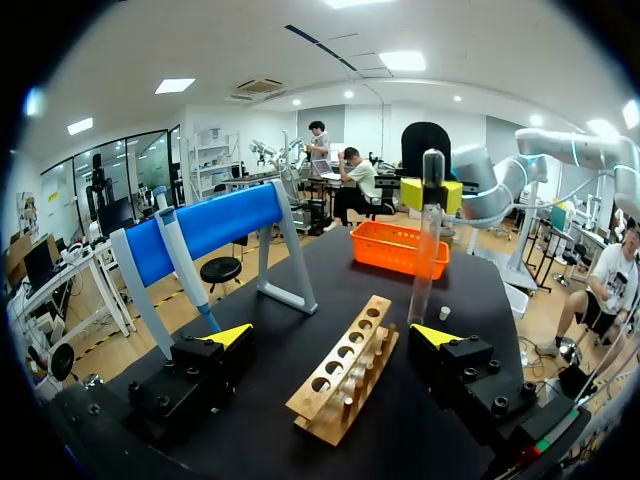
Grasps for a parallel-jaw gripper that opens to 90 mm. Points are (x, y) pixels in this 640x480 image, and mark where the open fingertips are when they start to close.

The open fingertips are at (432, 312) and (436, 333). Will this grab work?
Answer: No

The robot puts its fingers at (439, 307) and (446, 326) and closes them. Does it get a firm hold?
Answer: Yes

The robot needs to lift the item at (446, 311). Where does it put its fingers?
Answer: [[433, 313], [453, 319]]

